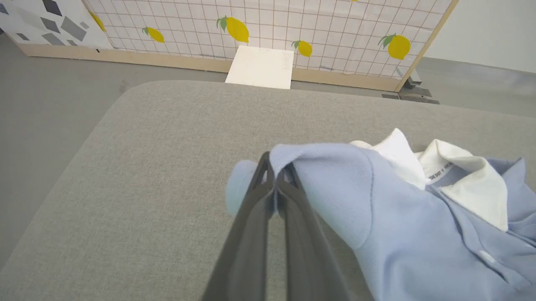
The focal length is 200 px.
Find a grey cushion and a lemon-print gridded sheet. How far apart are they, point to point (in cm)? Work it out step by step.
Grey cushion: at (123, 238), depth ≈ 21.8 cm
Lemon-print gridded sheet: at (341, 26), depth ≈ 69.0 cm
Offset across the image ≈ 65.2 cm
Depth offset = 69.0 - 21.8 = 47.2 cm
Straight-line distance = sqrt(offset across the image^2 + depth offset^2) = sqrt(65.2^2 + 47.2^2) = 80.5 cm
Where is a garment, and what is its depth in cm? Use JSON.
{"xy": [434, 255], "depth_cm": 18.6}
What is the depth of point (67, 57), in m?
0.94
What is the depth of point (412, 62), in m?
0.75
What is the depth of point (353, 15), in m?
0.66
